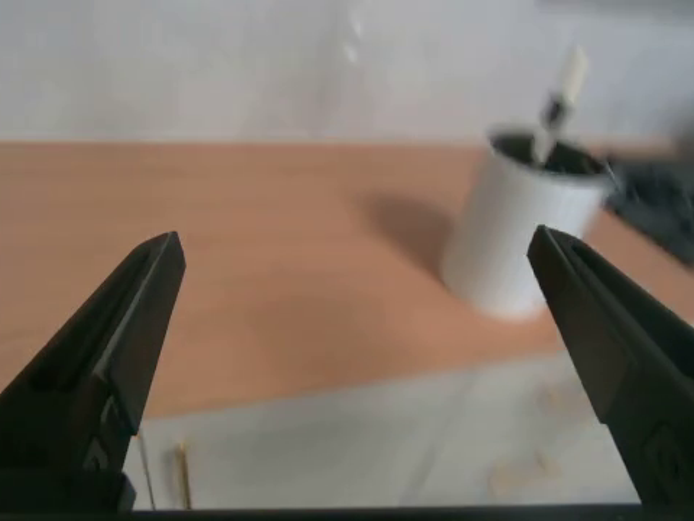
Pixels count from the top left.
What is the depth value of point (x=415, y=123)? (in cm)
about 106.0 centimetres
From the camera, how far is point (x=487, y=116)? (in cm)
about 111.8 centimetres
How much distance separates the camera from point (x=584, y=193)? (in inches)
about 20.3 inches
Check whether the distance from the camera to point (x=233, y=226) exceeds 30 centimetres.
yes
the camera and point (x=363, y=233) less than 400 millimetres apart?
no
